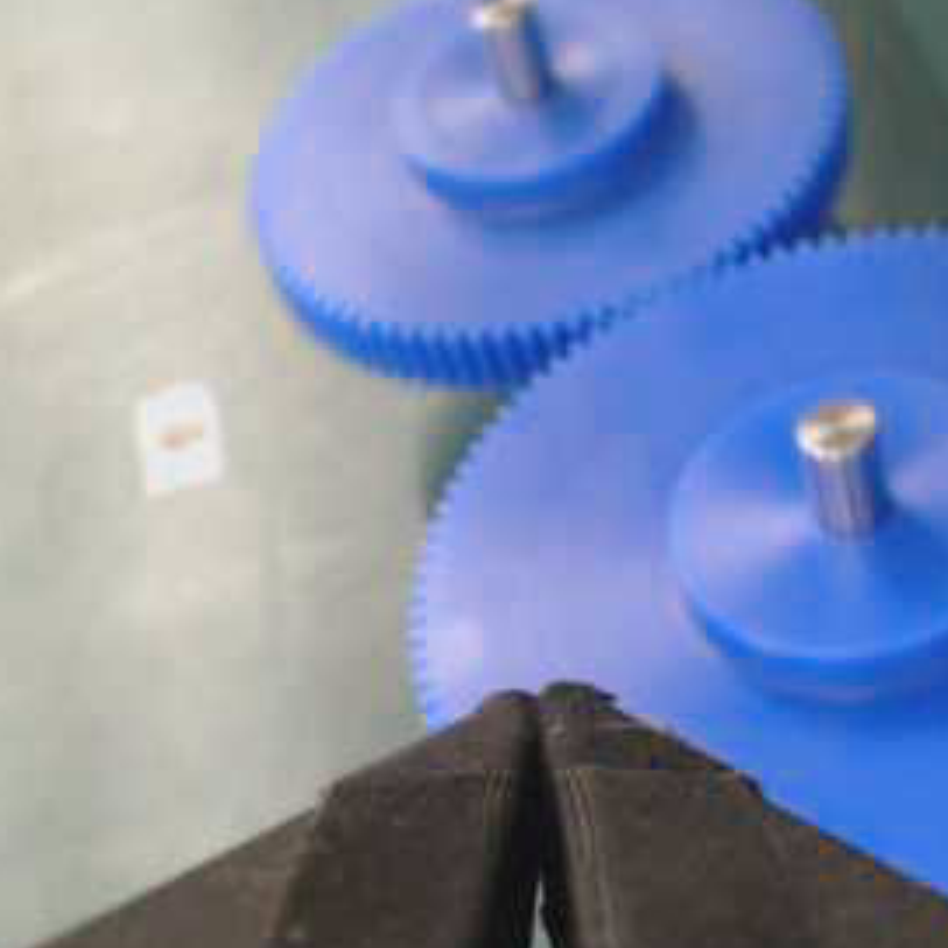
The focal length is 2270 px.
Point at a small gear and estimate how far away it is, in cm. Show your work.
Position in the image: (536, 148)
Edges: (278, 286), (817, 10)
Size in the image = sqrt((817 - 278)**2 + (286 - 10)**2) = 606 px
Real size ~ 11.8 cm
Distance = focal length * real size / size in the image = 2270 * 11.8 / 606 = 44.2 cm
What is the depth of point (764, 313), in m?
0.392
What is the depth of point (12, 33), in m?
0.598
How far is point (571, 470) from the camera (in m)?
0.379
